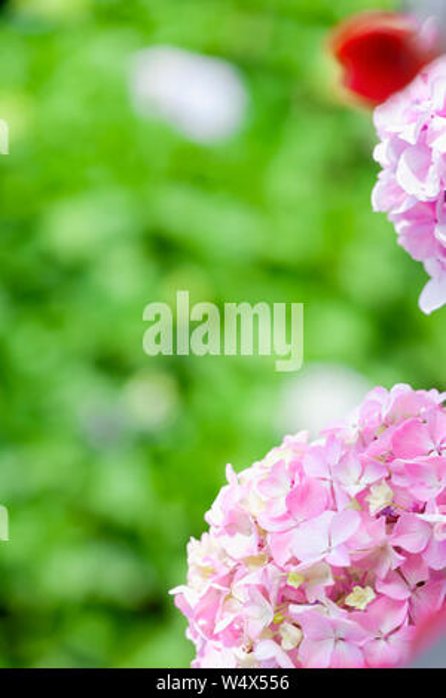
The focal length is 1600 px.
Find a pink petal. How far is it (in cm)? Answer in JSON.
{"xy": [412, 440], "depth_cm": 71.2}
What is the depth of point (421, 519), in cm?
68.1
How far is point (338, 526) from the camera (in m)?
0.683
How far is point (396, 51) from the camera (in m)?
0.634
